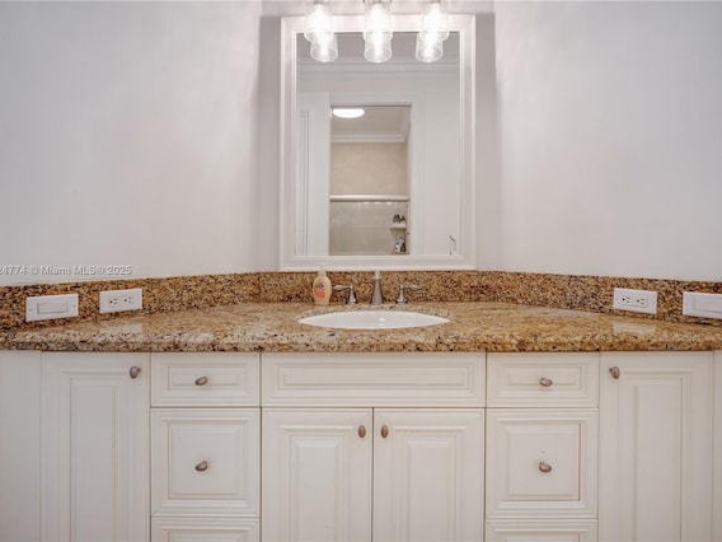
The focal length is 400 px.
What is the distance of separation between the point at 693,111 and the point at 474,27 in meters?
0.92

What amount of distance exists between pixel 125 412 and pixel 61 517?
1.08ft

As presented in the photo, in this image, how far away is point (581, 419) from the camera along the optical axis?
103 cm

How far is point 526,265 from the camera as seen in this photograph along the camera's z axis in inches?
63.2

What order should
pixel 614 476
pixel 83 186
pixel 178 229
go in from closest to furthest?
pixel 614 476
pixel 83 186
pixel 178 229

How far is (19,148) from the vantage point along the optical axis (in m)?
1.13

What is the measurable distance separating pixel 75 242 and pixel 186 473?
0.76m

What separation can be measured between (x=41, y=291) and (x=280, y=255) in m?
0.80

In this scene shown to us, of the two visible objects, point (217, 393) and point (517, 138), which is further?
point (517, 138)

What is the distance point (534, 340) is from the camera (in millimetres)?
1012

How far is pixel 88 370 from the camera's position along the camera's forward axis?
3.49 feet

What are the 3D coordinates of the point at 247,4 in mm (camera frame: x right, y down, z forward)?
(-473, -1115, 1671)

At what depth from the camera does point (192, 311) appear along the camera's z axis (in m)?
1.47

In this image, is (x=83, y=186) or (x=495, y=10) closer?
(x=83, y=186)

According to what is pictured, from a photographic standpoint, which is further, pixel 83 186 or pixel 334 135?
pixel 334 135

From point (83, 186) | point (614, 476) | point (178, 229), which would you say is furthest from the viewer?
point (178, 229)

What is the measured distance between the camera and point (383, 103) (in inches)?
65.5

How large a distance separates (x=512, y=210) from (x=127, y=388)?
1.50 m

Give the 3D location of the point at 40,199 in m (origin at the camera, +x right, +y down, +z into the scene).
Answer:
(-0.92, -0.21, 1.17)

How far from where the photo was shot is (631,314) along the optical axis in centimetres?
129

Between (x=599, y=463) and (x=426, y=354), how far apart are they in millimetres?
545

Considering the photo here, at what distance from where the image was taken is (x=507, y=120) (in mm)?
1648

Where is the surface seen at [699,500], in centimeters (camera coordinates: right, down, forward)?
(90, 61, 101)
